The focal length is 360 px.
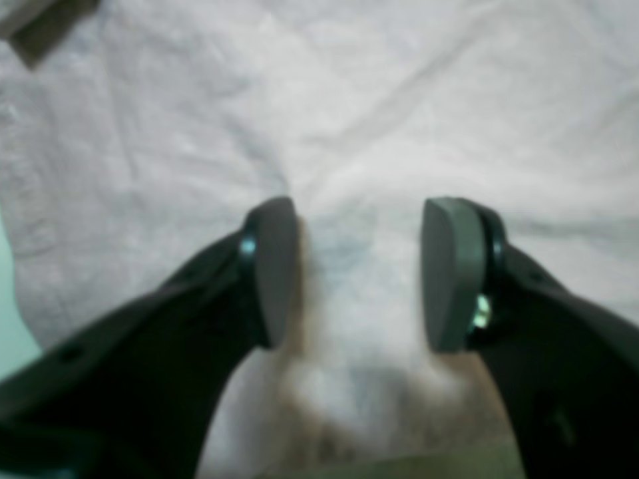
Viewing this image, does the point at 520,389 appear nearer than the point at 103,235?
Yes

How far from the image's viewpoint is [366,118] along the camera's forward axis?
0.142 metres

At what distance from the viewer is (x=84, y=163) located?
16.1cm

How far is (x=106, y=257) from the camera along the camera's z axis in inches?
6.54

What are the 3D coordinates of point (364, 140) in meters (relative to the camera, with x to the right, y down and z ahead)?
(0.018, -0.040, 0.144)

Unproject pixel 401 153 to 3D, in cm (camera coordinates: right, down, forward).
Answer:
(3.3, -3.4, 14.2)

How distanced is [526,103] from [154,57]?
0.147 m

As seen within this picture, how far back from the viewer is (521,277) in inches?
3.02

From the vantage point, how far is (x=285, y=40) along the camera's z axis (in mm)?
143

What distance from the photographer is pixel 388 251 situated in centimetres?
14.7

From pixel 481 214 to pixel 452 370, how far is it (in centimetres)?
8.8

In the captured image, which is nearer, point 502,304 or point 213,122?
point 502,304

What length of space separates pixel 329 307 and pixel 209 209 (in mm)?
64

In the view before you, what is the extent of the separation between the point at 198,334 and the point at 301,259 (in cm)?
7.6

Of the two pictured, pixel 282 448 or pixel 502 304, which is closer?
pixel 502 304

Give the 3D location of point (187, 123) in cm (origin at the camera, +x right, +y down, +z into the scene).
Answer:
(-5.2, -4.7, 15.3)

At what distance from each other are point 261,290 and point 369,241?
6.7cm

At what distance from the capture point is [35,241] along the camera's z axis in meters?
0.168

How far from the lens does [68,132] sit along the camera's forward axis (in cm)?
15.9

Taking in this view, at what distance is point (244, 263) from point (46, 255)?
12.8cm

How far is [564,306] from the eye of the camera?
63mm
